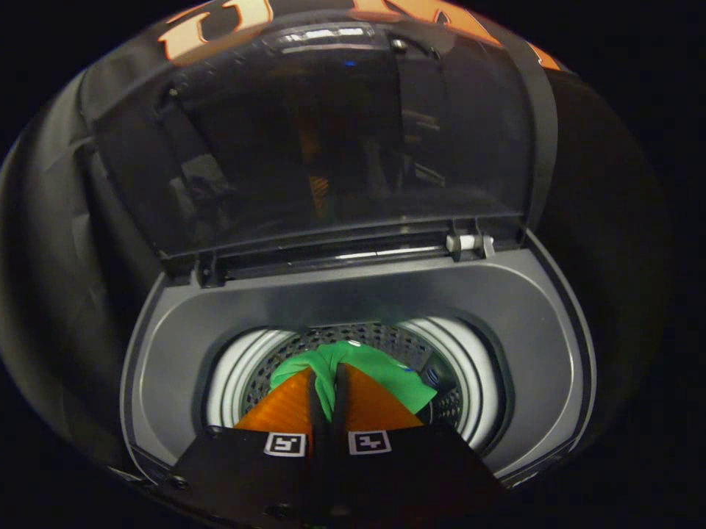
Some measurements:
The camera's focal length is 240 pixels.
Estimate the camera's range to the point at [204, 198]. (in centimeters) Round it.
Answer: 19 centimeters.
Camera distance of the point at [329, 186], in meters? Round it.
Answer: 0.20 meters.
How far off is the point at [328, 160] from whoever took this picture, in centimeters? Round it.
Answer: 18 centimeters.
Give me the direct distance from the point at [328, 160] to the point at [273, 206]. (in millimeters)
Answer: 69 millimeters.
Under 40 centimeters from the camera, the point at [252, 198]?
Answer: Yes.
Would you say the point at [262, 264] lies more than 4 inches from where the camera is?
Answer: Yes.
